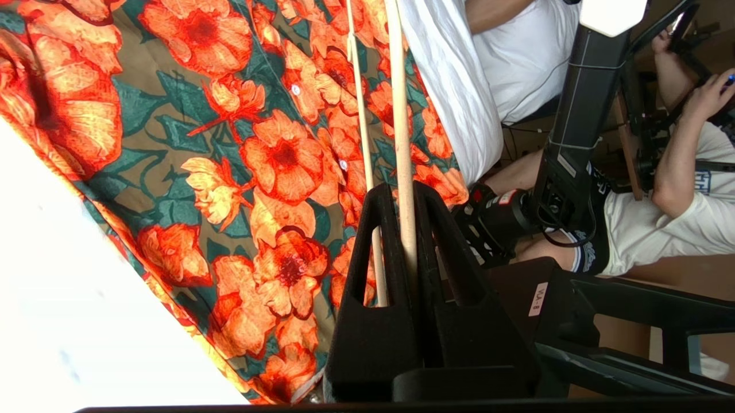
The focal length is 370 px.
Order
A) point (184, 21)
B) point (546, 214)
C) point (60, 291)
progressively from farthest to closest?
1. point (546, 214)
2. point (184, 21)
3. point (60, 291)

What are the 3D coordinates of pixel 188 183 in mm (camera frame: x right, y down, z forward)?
(-164, -26, 336)

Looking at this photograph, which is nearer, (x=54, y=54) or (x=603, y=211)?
(x=54, y=54)

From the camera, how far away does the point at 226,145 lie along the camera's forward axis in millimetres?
361

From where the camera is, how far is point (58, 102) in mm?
273

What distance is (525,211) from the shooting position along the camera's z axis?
0.620 meters

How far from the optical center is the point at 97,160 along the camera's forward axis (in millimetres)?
286

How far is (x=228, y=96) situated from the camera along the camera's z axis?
36.7cm

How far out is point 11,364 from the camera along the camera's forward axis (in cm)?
23.8

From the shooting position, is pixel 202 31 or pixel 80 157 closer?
pixel 80 157

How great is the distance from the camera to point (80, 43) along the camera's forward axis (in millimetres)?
286

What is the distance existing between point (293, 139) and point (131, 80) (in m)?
0.162

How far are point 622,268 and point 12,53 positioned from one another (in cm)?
176.3

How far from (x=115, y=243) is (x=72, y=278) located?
0.119ft

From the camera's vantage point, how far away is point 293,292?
15.66 inches

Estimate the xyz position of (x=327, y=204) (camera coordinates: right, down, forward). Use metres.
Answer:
(-0.049, -0.010, 0.446)

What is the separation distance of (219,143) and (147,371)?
20.7 centimetres

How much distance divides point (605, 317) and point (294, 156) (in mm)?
350

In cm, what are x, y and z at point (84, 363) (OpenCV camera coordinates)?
(-20.6, 10.9, 26.5)

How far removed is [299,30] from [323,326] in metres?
0.354

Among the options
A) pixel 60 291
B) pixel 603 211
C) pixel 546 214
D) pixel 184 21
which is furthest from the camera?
pixel 603 211

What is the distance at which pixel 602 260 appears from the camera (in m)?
1.434

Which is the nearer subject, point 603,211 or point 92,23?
point 92,23
